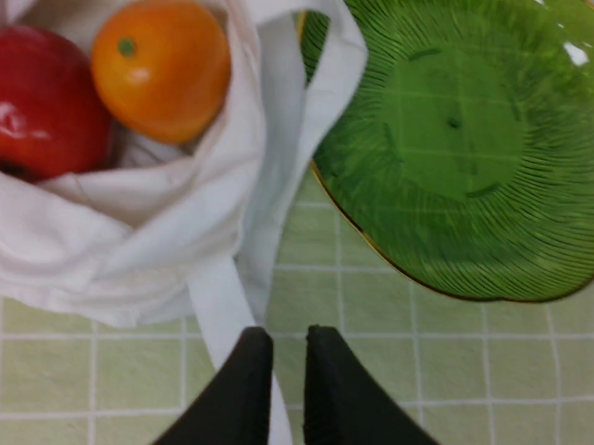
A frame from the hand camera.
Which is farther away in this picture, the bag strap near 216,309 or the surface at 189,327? the surface at 189,327
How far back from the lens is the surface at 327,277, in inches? 13.5 inches
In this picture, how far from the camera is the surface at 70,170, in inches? 10.1 inches
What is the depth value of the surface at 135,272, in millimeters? 252 millimeters
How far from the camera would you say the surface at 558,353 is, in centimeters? 37.5 centimeters
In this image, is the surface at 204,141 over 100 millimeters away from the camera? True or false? true
